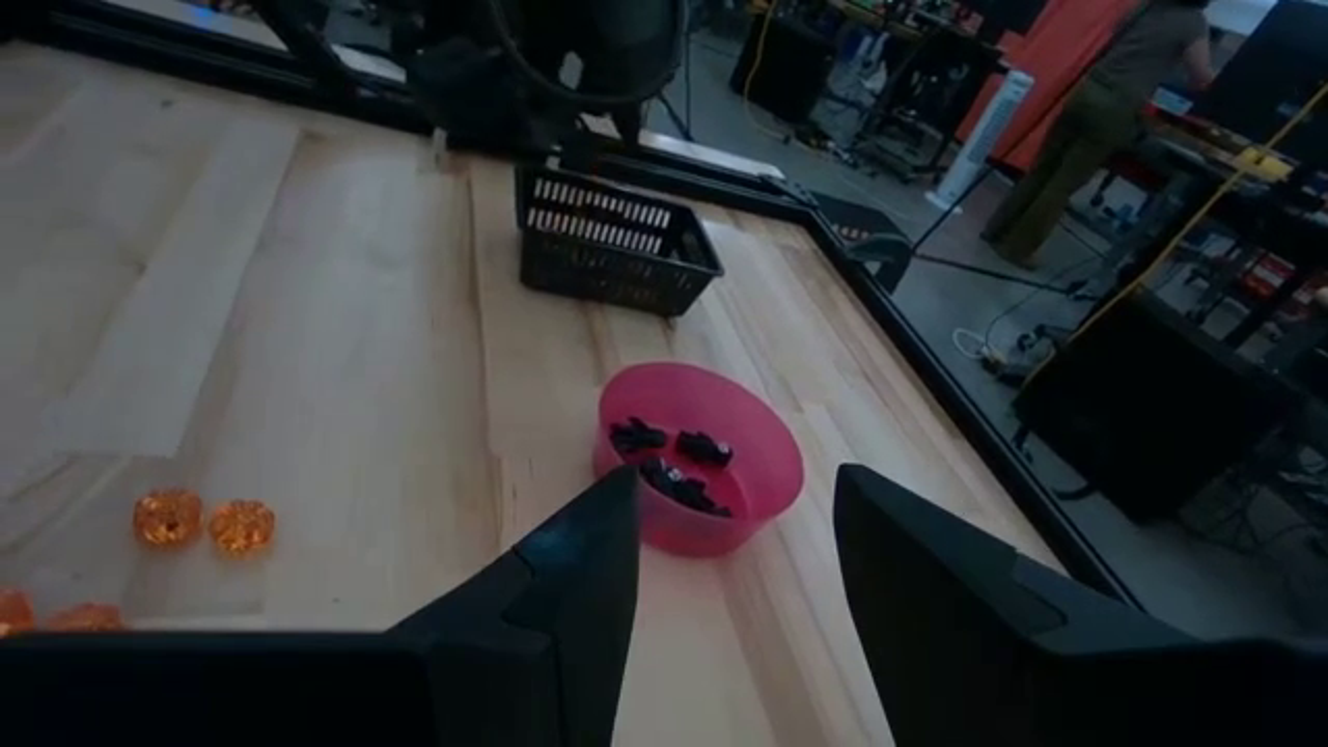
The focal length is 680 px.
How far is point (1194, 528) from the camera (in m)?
2.269
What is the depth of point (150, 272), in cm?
37.5
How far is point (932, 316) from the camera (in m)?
2.905
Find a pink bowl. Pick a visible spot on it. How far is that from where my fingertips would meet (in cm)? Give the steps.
Where the fingertips would meet: at (737, 490), depth ~ 10.9 cm
Pink bowl: at (675, 395), depth ~ 41.4 cm
Forward = object depth - fingertip depth = 41.4 - 10.9 = 30.5 cm
Right of the fingertips ~ -0.8 cm
Down from the fingertips ~ -0.6 cm
Distance = sqrt(forward**2 + right**2 + down**2) = sqrt(30.5**2 + (-0.8)**2 + (-0.6)**2) = 30.5 cm
